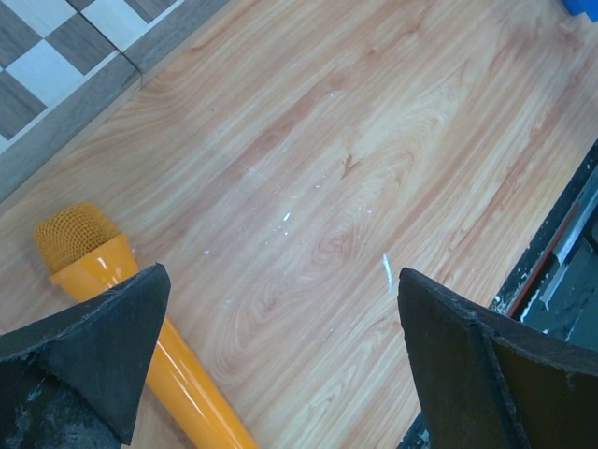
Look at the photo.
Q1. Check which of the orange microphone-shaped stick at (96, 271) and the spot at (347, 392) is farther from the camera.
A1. The spot at (347, 392).

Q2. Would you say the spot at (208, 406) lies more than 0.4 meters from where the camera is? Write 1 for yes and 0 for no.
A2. 0

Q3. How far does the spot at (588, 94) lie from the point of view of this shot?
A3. 0.502 meters.

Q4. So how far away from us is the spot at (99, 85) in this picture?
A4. 0.253 meters.

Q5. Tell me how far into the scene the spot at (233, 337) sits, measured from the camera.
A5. 0.300 meters.

